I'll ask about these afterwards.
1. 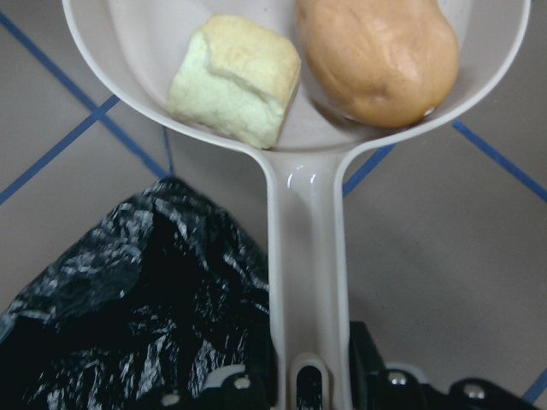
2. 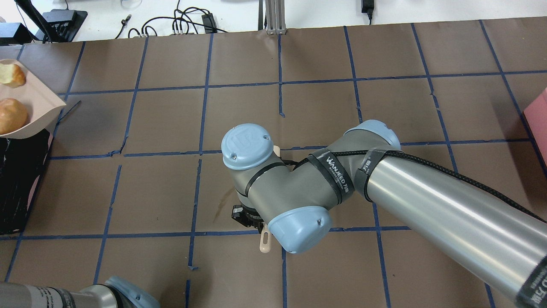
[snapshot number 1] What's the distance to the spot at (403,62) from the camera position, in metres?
0.21
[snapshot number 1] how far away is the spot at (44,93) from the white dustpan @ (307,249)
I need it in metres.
0.38
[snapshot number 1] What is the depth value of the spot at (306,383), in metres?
0.15
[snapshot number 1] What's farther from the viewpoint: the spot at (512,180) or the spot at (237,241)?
spot at (512,180)
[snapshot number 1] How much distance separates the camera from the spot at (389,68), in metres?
0.21
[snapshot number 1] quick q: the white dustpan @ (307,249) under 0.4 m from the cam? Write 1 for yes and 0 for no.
1
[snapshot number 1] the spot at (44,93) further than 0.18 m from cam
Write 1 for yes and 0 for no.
1
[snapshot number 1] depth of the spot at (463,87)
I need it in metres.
0.20
